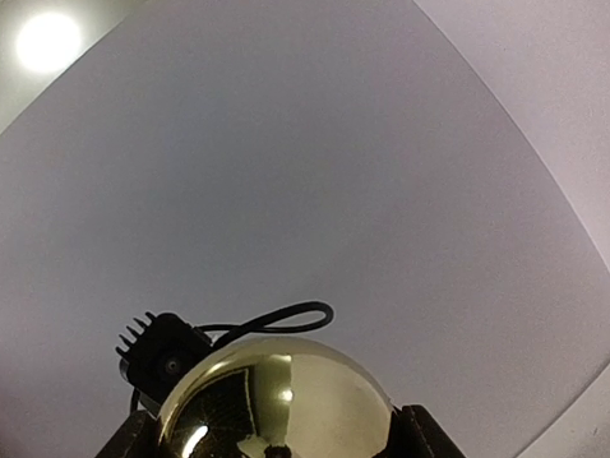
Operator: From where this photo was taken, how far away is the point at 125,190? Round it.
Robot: about 0.58 m
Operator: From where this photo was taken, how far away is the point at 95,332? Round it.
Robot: about 0.59 m
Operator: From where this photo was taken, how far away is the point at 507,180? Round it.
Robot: about 0.62 m
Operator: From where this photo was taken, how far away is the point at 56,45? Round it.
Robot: about 0.96 m
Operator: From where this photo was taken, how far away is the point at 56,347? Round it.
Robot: about 0.58 m
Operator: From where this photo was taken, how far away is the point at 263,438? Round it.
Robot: about 0.07 m
